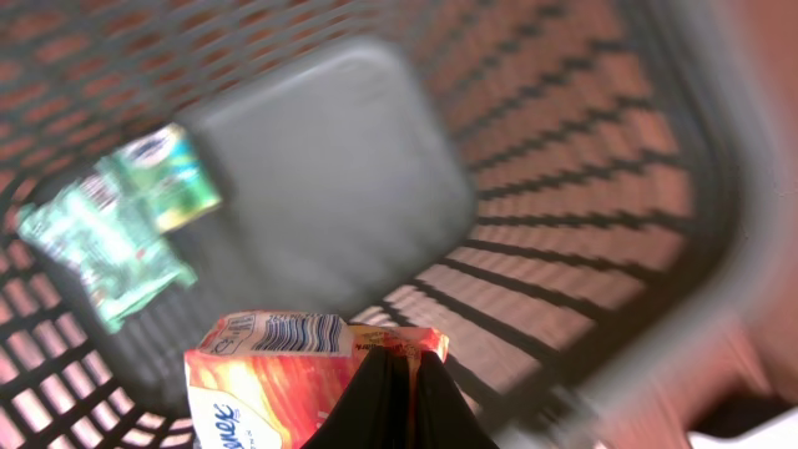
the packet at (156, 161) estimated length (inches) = 2.9
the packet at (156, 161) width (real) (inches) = 2.0
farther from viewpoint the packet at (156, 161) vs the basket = packet
